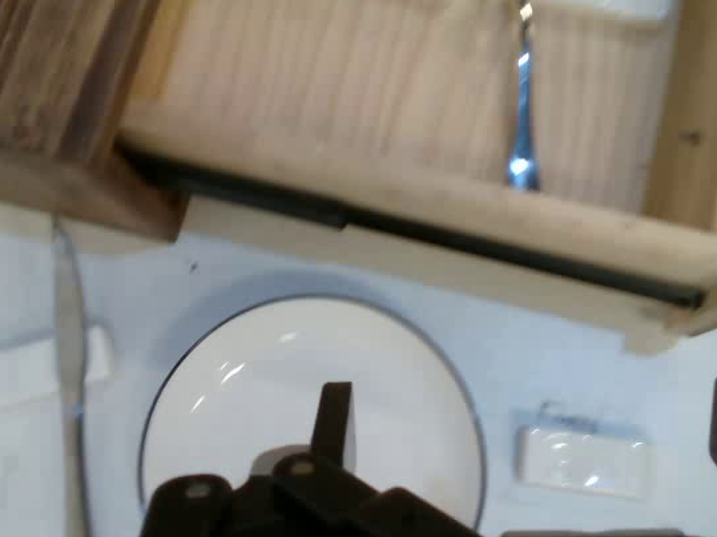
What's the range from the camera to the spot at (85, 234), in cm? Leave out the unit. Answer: 48.8
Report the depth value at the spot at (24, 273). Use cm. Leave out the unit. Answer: 48.5
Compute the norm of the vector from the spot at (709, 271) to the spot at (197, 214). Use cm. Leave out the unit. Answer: 28.6
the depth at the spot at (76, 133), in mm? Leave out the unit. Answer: 355
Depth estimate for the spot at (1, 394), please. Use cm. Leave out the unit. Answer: 45.5
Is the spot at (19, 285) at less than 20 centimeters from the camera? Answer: no
